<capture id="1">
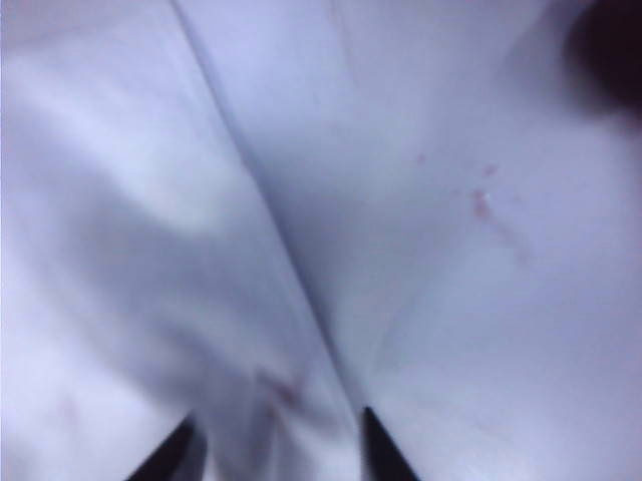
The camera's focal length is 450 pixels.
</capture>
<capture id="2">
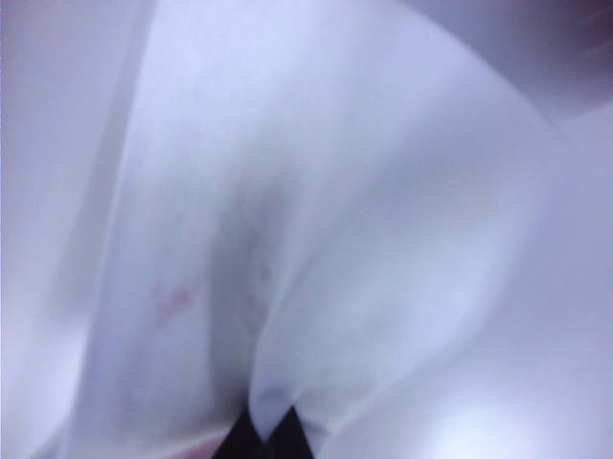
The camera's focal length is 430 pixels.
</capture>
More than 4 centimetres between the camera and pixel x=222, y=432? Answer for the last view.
Yes.
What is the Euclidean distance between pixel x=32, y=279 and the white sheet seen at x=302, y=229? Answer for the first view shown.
~6.1 centimetres.
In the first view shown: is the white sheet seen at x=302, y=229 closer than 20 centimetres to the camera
Yes.
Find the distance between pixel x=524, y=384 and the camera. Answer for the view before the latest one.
~11.8 centimetres.
